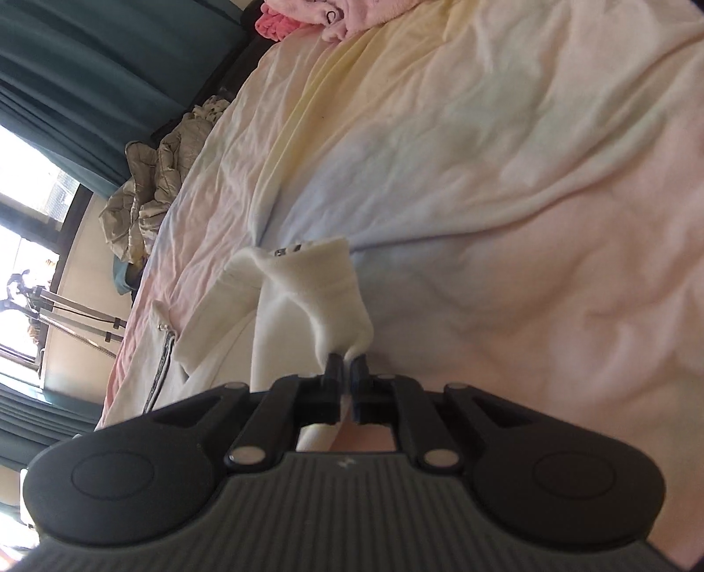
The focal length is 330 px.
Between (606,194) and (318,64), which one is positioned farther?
(318,64)

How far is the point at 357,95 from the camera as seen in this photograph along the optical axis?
304mm

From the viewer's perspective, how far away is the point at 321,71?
0.351 m

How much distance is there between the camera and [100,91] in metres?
1.035

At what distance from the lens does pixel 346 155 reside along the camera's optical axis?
275 millimetres

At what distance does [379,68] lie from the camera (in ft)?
0.956

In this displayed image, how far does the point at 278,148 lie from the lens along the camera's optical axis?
0.334 meters

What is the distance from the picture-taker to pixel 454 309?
0.541 feet

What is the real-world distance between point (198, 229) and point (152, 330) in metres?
0.167

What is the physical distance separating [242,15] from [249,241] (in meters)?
1.726

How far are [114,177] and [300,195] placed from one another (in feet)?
4.622

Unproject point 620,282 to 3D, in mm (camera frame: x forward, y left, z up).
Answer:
(102, -115, 0)

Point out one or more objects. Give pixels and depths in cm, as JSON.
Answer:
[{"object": "cream garment", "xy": [316, 286], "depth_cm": 13.4}]

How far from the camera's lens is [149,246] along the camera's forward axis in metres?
1.039

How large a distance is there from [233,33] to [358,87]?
5.538ft

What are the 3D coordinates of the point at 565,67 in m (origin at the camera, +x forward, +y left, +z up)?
(0.142, -0.143, 0.140)

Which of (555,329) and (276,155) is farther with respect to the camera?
(276,155)

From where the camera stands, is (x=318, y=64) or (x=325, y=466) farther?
(x=318, y=64)
